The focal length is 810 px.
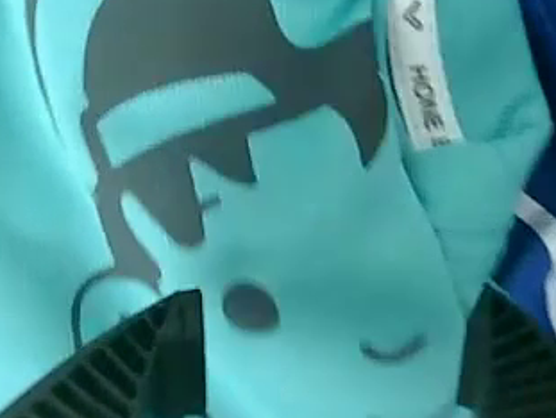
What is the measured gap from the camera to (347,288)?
0.147 meters

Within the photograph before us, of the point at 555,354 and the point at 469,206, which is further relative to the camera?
the point at 469,206

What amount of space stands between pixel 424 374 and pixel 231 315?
3.6 centimetres

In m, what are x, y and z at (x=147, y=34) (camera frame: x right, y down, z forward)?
(-0.023, -0.031, 0.143)

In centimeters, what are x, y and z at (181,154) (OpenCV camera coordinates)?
(-1.7, -1.0, 14.4)

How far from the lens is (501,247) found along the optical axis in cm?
15.3

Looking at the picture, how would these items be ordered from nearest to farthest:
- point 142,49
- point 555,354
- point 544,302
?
point 555,354
point 142,49
point 544,302

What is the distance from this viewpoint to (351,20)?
0.480ft

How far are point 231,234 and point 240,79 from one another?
0.028 m

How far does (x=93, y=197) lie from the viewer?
14.9 cm

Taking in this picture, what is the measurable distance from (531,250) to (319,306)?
0.049 meters

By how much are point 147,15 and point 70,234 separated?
0.045m

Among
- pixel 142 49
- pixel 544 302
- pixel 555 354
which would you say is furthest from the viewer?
pixel 544 302

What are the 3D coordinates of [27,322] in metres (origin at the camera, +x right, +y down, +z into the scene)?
(-0.048, 0.022, 0.153)

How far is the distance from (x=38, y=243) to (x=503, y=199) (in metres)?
0.089

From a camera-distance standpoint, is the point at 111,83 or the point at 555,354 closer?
the point at 555,354

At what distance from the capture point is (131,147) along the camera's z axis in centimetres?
14.4

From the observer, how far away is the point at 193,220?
5.72 inches

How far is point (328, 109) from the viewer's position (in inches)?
5.70

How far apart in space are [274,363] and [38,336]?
46mm

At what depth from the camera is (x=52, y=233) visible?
156 millimetres

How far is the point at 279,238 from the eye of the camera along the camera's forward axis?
145 millimetres
